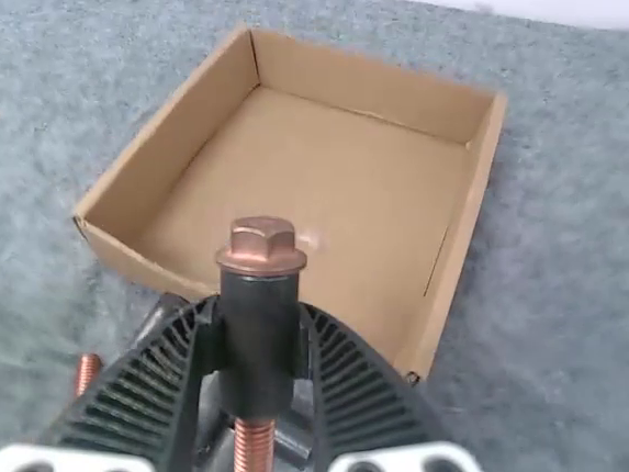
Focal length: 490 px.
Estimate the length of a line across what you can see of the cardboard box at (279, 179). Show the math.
True span ~ 16.4 cm
Edge pixels: (137, 135), (469, 239)
Span in pixels = sqrt((469 - 137)**2 + (239 - 135)**2) = 348 px
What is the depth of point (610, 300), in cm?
22.2
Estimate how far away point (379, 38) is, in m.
0.360
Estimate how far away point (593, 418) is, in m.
0.196
